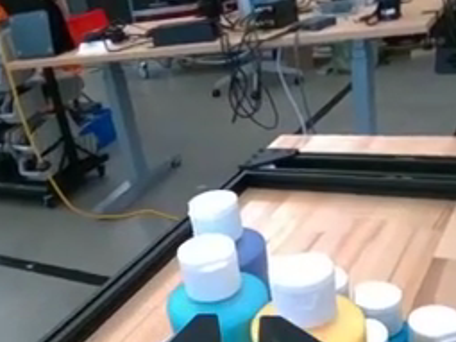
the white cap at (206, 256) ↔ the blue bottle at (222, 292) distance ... 1.8 cm
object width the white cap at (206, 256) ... 2.6 cm
